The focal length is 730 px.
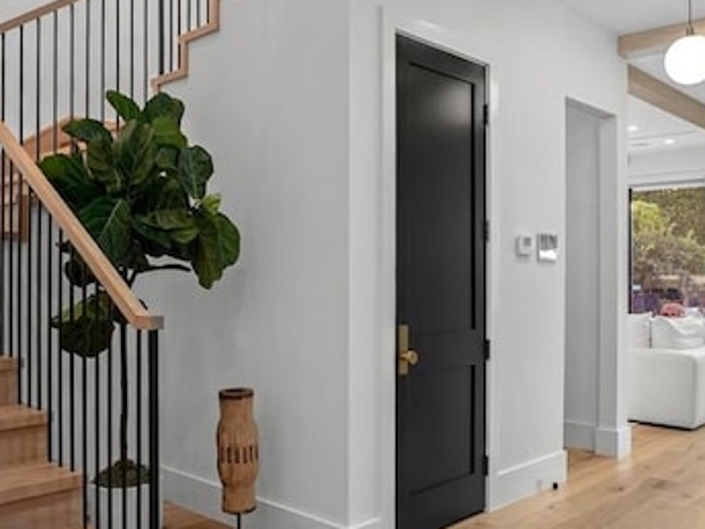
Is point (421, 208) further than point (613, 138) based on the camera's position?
No

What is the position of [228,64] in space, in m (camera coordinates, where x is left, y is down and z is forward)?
(0.64, -1.02, 3.69)

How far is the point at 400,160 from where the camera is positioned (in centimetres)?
339

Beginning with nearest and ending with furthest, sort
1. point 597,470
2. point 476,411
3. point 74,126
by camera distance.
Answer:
1. point 74,126
2. point 476,411
3. point 597,470

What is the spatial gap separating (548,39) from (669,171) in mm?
6951

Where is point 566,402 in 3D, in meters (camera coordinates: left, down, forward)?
(-1.53, 0.99, 5.36)

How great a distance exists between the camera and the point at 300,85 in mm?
3311

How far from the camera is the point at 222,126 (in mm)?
3720

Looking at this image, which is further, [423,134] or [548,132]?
[548,132]

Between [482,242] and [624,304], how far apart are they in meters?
1.83

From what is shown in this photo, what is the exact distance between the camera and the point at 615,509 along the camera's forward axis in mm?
3969

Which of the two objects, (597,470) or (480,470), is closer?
(480,470)

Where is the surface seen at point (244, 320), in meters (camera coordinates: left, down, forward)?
(0.54, 0.28, 3.58)

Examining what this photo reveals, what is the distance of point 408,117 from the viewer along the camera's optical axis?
3437mm

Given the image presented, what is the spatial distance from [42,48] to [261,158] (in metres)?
2.37

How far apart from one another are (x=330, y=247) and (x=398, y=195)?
437mm

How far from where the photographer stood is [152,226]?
2997mm

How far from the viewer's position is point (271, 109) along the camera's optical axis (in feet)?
11.3

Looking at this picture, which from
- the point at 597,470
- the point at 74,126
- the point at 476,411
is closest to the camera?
the point at 74,126

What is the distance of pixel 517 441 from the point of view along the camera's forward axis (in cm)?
414

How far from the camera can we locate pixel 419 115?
138 inches

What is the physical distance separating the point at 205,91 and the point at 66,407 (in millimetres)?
1869

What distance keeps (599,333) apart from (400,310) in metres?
2.37
